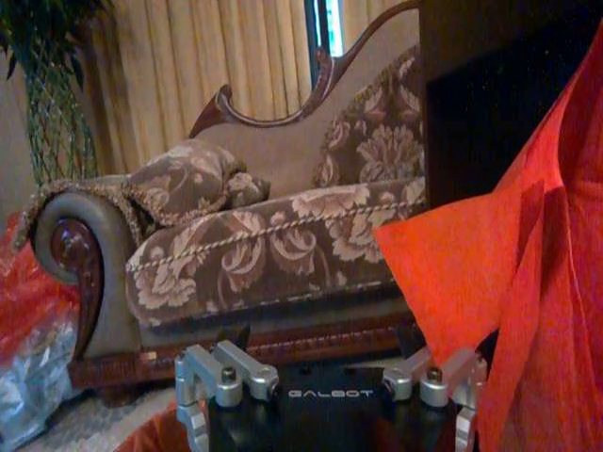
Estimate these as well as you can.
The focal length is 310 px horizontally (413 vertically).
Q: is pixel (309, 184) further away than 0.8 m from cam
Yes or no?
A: yes
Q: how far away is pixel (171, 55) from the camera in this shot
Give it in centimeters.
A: 232.5
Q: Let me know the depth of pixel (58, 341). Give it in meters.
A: 1.119
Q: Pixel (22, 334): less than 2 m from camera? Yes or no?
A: yes
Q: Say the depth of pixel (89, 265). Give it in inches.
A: 39.6
